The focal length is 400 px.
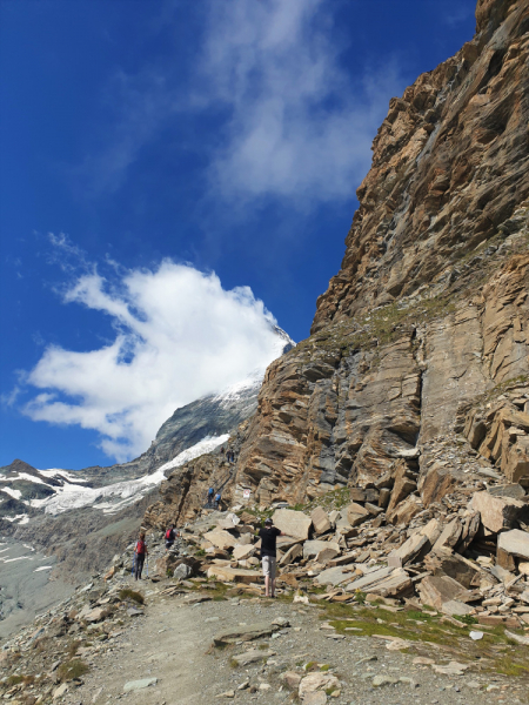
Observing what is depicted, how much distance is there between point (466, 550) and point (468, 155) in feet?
122

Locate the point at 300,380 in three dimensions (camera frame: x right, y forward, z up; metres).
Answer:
(3.10, 35.03, -2.39)

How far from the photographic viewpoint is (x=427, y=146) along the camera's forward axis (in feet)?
160

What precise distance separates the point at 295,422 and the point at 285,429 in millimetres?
1122

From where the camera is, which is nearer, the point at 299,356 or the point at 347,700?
the point at 347,700

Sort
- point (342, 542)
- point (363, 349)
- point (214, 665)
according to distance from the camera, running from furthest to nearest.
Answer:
point (363, 349) → point (342, 542) → point (214, 665)

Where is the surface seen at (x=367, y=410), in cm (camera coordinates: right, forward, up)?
(727, 2858, -411)

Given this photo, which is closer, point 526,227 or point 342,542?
point 342,542

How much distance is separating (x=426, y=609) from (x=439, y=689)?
5462 millimetres

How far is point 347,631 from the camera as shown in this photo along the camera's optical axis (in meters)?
8.55

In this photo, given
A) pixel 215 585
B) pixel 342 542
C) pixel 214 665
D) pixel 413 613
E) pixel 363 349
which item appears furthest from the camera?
pixel 363 349

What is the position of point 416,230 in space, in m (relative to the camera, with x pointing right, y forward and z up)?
(15.97, 42.44, 12.76)

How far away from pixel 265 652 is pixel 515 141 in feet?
129

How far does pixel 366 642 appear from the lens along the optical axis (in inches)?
305

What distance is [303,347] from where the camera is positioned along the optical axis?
38.4 m

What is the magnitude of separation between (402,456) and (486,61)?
40458 millimetres

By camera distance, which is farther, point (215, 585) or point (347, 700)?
point (215, 585)

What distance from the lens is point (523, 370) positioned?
739 inches

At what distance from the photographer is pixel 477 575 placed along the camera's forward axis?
440 inches

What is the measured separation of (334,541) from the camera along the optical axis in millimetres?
18344

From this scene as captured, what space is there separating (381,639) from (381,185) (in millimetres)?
60099

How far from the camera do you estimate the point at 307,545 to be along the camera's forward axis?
18516 mm

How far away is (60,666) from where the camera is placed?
927 cm
